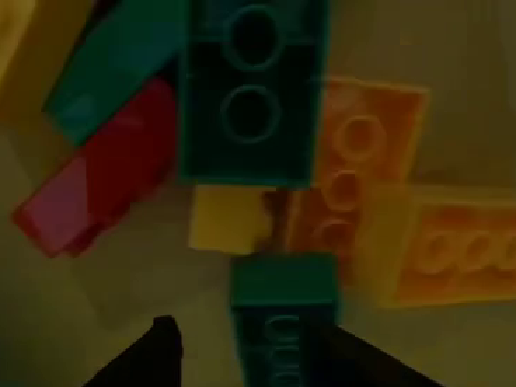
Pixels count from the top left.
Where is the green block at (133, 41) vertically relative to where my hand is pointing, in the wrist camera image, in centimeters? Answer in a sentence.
Nudge it 6.8 cm up.

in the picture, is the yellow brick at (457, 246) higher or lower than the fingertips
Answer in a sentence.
The yellow brick at (457, 246) is higher in the picture.

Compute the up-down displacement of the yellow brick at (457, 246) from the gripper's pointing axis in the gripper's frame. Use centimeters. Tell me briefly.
Should be 1.5 cm up.

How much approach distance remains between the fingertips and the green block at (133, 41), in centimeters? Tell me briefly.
Looks like 3.3 cm.

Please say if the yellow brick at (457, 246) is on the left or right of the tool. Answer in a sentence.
Pretty sure it's right.

